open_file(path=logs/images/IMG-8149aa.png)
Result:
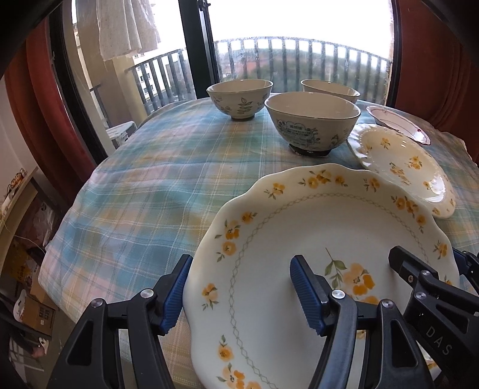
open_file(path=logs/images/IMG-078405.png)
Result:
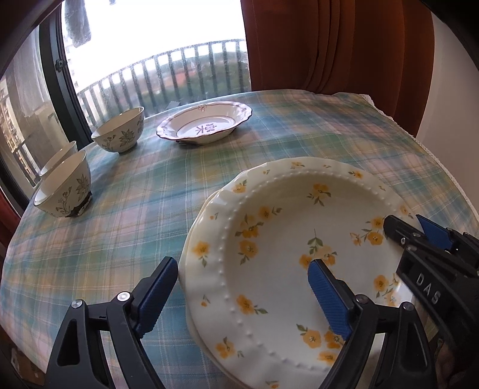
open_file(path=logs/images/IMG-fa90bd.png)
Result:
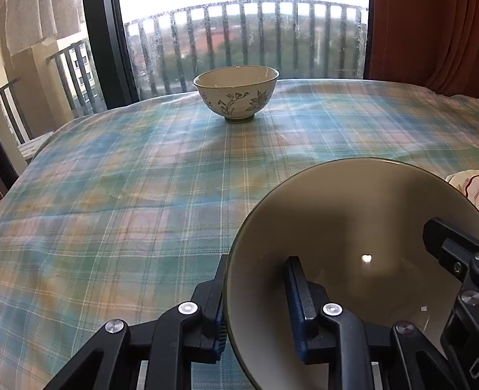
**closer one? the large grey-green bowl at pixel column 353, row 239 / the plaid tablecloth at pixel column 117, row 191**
The large grey-green bowl.

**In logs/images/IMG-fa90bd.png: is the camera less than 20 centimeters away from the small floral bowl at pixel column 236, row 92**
No.

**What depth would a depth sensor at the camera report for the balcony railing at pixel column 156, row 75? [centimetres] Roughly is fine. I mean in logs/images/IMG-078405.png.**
About 138 centimeters.

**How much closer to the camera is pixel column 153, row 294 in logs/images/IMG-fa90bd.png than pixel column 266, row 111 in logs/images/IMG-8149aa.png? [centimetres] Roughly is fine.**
18 centimeters.

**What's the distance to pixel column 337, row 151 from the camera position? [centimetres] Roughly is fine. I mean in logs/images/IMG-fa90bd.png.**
About 28 centimeters.

